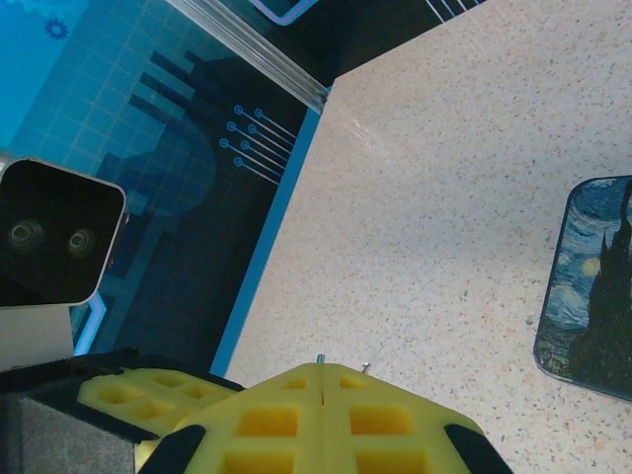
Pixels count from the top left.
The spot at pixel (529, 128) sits 38.4 cm from the camera.
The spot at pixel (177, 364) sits 13.3 cm from the camera.
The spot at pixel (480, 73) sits 46.8 cm from the camera.
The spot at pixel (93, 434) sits 8.3 cm from the camera.
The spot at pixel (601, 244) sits 22.7 cm from the camera.
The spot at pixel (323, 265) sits 55.6 cm from the camera.
